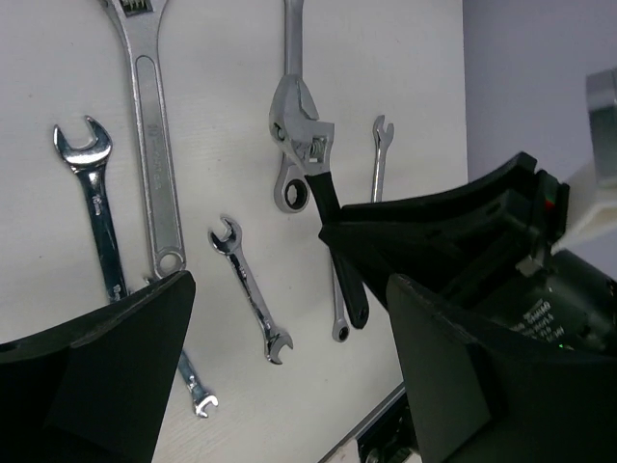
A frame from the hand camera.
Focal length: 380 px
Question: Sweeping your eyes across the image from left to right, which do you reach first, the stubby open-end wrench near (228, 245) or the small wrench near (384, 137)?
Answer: the stubby open-end wrench

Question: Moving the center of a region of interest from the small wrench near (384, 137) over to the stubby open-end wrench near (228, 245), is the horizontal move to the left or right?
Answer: left

